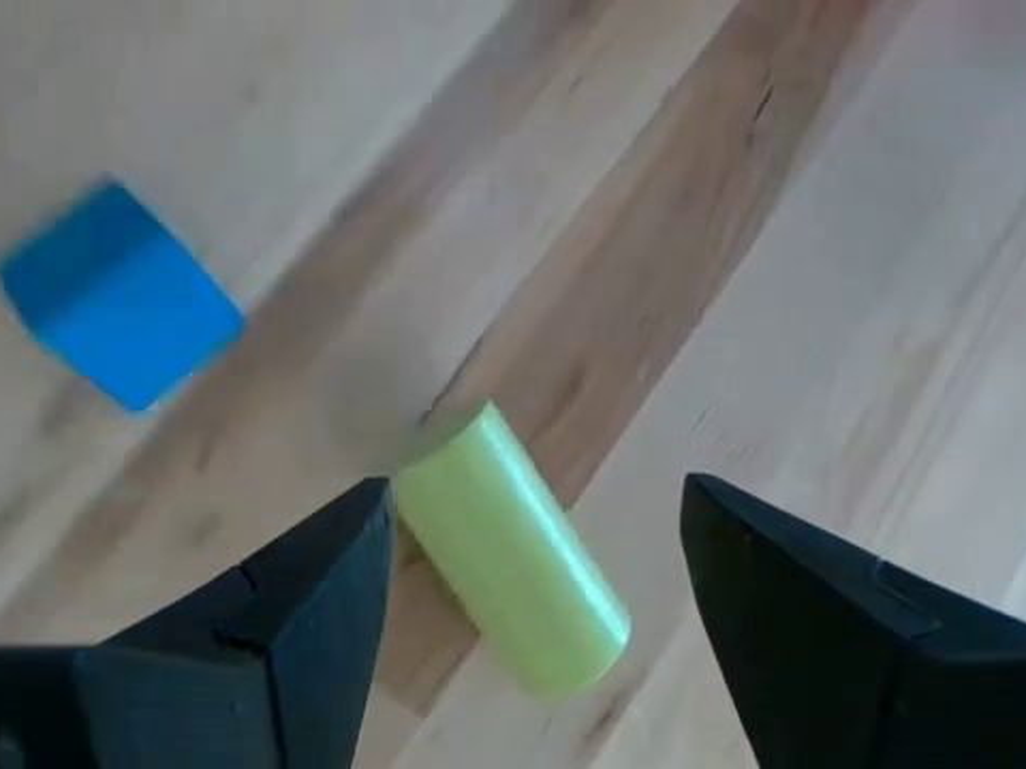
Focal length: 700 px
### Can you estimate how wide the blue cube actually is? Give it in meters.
0.040 m.

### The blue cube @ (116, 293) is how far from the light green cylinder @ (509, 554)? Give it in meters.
0.091 m.

